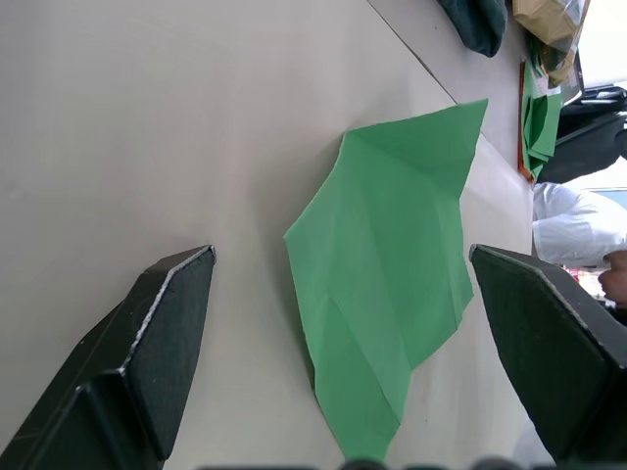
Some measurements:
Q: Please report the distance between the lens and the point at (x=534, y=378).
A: about 7.2 cm
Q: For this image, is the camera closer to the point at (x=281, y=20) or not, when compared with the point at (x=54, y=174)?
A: no
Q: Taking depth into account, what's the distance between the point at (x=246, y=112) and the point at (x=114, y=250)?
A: about 6.1 cm
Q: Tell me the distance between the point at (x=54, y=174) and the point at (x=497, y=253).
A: about 10.1 cm
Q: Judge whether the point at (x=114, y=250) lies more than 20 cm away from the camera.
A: no
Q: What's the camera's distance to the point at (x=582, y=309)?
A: about 6.3 cm
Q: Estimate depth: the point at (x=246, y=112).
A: about 12.5 cm
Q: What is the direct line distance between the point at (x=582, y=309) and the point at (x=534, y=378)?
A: about 1.7 cm
